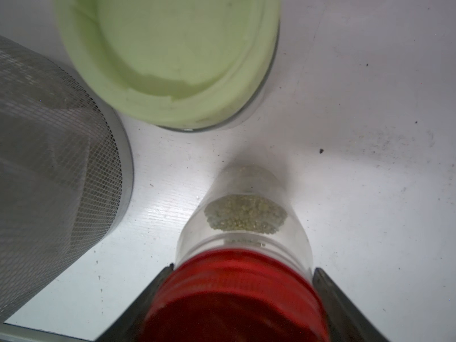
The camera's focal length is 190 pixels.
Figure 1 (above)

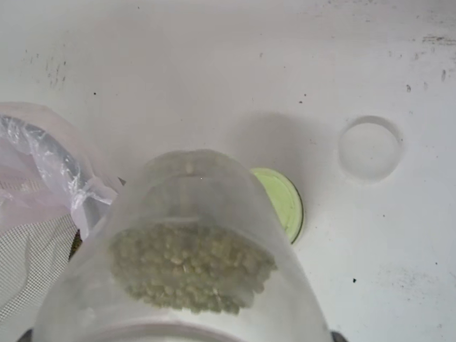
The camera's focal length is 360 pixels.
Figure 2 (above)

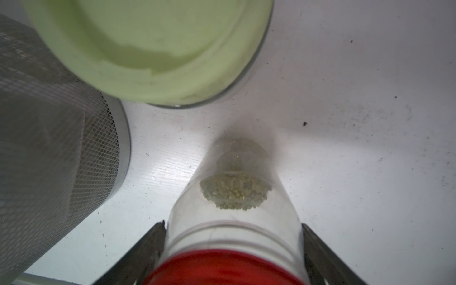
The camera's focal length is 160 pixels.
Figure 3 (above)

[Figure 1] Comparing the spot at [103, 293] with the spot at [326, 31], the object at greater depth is the spot at [103, 293].
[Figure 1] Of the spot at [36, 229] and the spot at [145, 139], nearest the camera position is the spot at [36, 229].
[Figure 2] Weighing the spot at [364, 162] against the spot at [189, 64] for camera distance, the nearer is the spot at [364, 162].
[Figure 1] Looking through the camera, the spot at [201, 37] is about 7 centimeters away.
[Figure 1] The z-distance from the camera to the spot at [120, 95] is 7 centimeters.
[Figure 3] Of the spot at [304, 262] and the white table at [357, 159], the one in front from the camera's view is the spot at [304, 262].
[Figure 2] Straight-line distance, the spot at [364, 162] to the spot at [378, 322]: 16 centimeters.
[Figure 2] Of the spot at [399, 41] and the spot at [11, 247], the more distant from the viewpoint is the spot at [399, 41].
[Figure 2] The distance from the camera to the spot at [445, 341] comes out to 41 centimeters.
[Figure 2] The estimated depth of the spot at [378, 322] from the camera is 43 centimeters.
